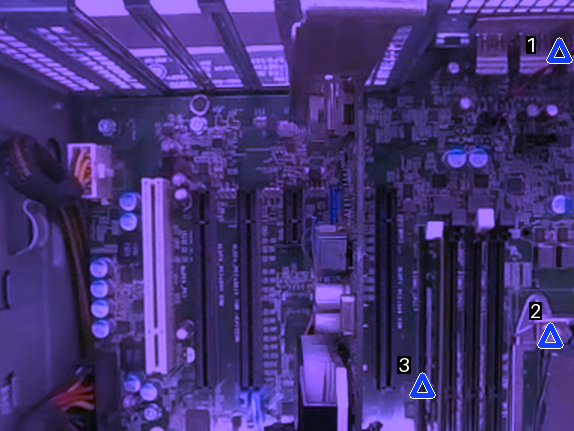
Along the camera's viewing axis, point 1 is 24.9 cm out.
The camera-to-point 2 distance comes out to 25.6 cm.
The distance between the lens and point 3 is 26.3 cm.
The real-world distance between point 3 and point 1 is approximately 15.5 cm.
